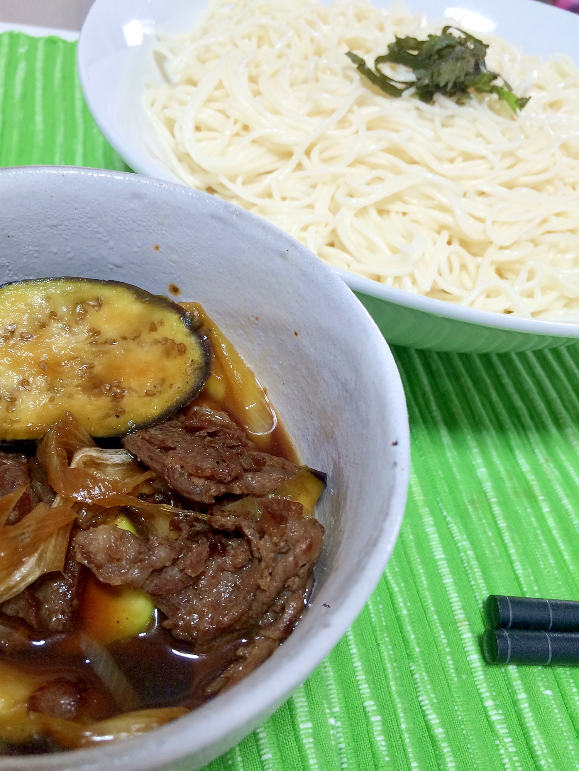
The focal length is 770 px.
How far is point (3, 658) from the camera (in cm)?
16.9
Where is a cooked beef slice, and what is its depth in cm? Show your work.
Position in the image: (217, 571)
Edges: (76, 557), (310, 573)
Size in pixels = √((310 - 76)² + (573 - 557)²) = 235 px
Actual size ≈ 5.4 cm
Depth = focal length · actual size / size in pixels = 770 · 5.4 / 235 = 17.7 cm
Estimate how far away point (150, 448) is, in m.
0.191
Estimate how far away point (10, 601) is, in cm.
16.9
